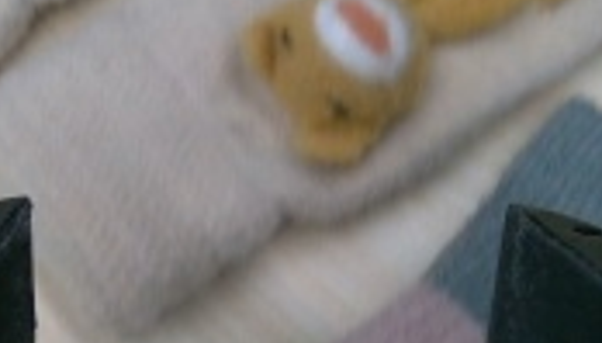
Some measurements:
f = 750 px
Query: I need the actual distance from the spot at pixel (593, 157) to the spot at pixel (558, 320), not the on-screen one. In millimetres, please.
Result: 106 millimetres
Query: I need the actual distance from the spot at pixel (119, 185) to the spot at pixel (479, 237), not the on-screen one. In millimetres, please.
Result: 82 millimetres
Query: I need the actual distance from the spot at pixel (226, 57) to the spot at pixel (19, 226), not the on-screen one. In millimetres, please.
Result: 109 millimetres
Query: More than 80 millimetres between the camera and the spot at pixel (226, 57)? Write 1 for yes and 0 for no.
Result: 1
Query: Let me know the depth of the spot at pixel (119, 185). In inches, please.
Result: I'd estimate 6.8 inches.
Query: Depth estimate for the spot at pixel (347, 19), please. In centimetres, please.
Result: 17.4 centimetres.
